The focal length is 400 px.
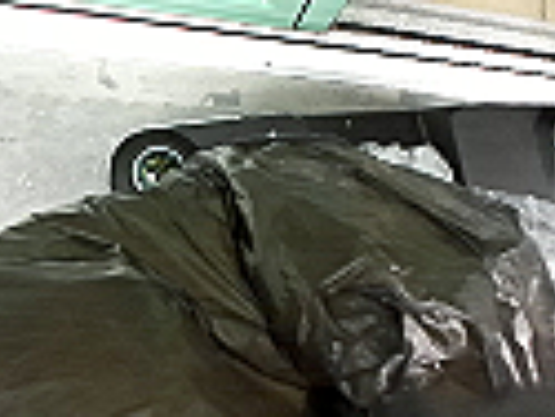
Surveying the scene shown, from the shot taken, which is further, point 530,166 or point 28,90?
point 28,90

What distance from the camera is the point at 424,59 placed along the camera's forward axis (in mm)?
824

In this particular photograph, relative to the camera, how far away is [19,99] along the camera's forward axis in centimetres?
66.7

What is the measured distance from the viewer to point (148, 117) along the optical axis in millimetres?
710

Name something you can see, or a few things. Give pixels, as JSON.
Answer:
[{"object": "trash bag", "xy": [228, 255]}]

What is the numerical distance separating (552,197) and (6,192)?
0.817 metres

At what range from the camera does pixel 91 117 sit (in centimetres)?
69.0

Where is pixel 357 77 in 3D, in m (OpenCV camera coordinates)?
(0.159, -0.262, 0.802)

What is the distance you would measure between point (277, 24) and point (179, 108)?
234mm

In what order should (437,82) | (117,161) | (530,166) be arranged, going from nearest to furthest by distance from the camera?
(117,161) → (530,166) → (437,82)

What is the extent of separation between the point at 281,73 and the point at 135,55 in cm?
26.5

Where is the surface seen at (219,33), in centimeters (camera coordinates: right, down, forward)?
(-10.4, -31.8, 72.9)

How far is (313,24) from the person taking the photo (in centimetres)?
72.8

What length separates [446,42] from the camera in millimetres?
815

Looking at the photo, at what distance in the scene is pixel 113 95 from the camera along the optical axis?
699 millimetres

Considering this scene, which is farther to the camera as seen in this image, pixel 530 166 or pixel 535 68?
pixel 535 68

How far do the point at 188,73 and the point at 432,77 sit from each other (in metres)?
0.499

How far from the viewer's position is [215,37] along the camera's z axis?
28.44 inches
